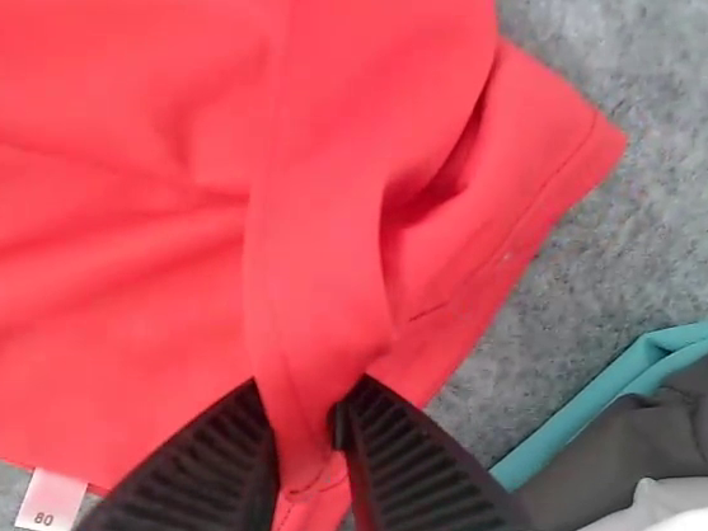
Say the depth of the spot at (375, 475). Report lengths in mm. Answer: The spot at (375, 475) sits about 96 mm away.
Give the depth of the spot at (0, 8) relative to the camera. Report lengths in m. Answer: About 0.133 m.
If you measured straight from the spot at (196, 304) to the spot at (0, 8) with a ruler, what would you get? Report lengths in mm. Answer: Best guess: 82 mm.
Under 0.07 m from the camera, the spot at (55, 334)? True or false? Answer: false
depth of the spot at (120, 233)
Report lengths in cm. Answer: Roughly 14.7 cm.
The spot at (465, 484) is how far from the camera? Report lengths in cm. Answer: It's 9.1 cm away.
